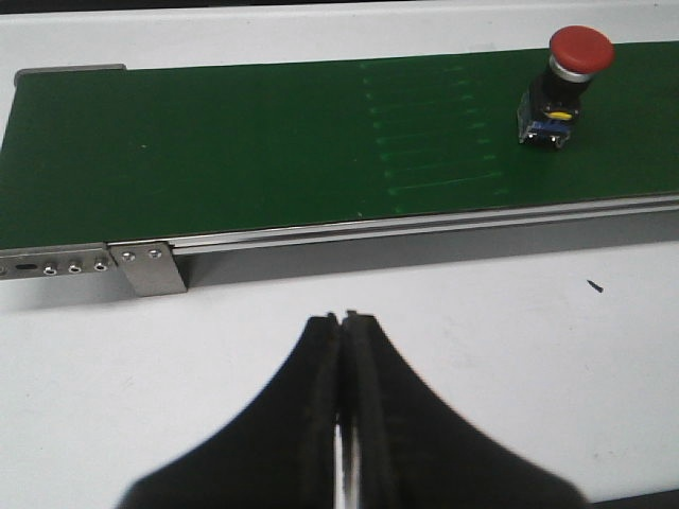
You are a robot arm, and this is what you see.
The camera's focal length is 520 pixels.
Q: Suppose a toss meant for the red button located at <580, 48> hit the metal bracket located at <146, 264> instead. Did it go wide to the left or right of the target, as seen by the camera?
A: Left.
Q: If this photo were flipped top-to-bottom, would the red button located at <580, 48> appear to the left or right of the metal bracket?
A: Right.
Q: Suppose the photo is turned upside down. Does the red button located at <580, 48> end up nearer the bottom than the metal bracket?
A: Yes.
